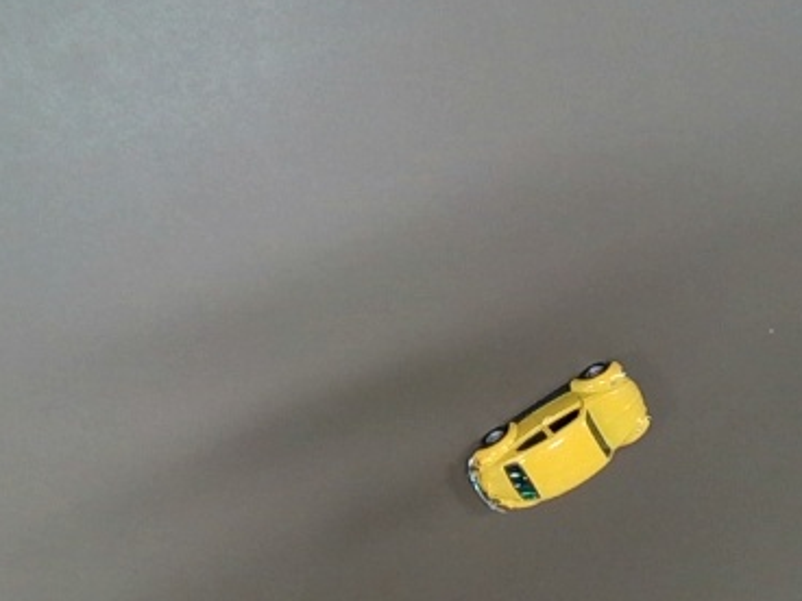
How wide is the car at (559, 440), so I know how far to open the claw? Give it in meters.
Looks like 0.051 meters.
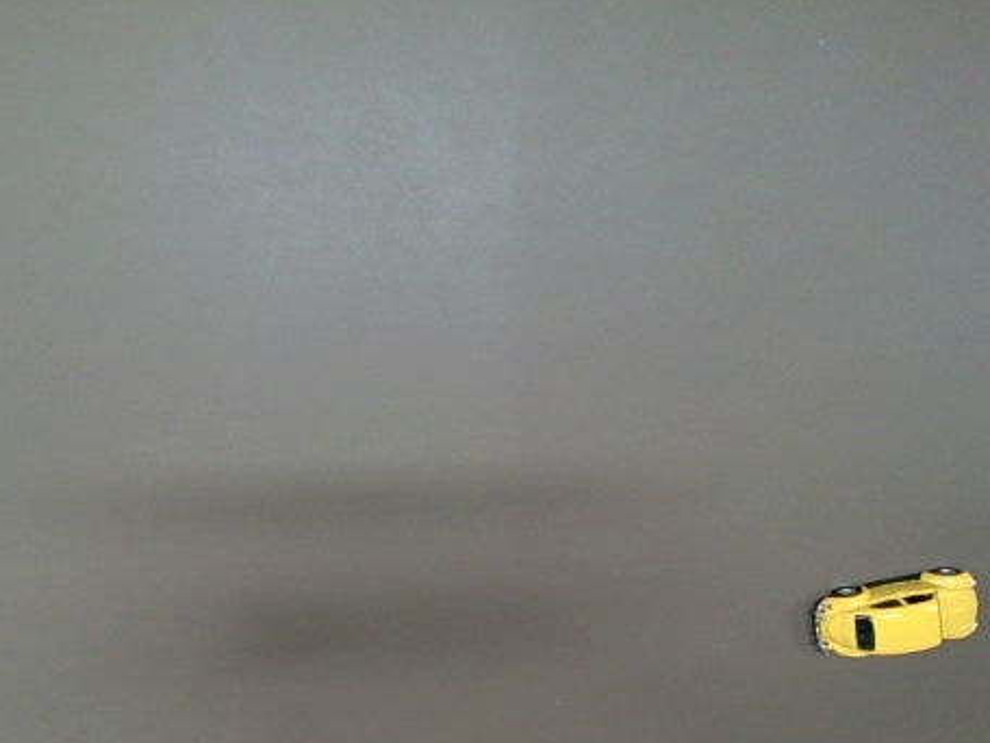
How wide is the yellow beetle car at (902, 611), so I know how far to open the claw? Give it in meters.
Looks like 0.051 meters.
